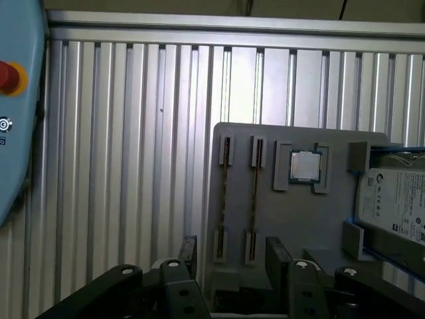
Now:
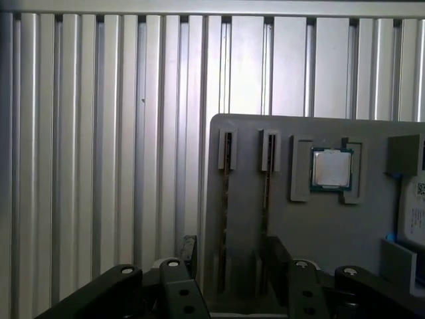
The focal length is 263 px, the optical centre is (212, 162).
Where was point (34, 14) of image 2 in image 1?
[78, 42]
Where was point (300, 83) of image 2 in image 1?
[283, 99]
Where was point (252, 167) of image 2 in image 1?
[244, 164]
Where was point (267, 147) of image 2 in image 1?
[256, 149]
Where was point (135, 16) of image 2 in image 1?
[157, 45]
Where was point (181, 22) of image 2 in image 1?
[192, 50]
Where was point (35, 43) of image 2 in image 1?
[78, 64]
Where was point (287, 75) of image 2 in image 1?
[273, 93]
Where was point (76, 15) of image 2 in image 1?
[110, 43]
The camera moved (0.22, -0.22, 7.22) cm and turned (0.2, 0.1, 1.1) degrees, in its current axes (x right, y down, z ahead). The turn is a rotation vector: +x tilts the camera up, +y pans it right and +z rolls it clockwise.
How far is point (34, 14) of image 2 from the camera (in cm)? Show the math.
In image 1: (78, 42)
Lens distortion: small
Corrected for the turn = (78, 42) rotated by (-0.2, -0.1, -1.1) degrees = (75, 46)
Parallax in x = 75 - 34 = 41 px
Pixels from centre = 75 - 212 = -137 px
Depth = (focal length × move right - pixels from centre × move ahead) / parallax = (263 × 0.22 - (-137) × 7.22) / 41 = (57.86 - (-989.14)) / 41 = 1047 / 41 = 25.5 cm
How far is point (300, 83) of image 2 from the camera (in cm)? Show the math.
In image 1: (283, 99)
Lens distortion: small
Corrected for the turn = (283, 99) rotated by (-0.2, -0.1, -1.1) degrees = (281, 99)
Parallax in x = 281 - 300 = -19 px
Pixels from centre = 281 - 212 = 69 px
Depth = (focal length × move right - pixels from centre × move ahead) / parallax = (263 × 0.22 - 69 × 7.22) / (-19) = (57.86 - 498.18) / (-19) = -440.32 / (-19) = 23.2 cm
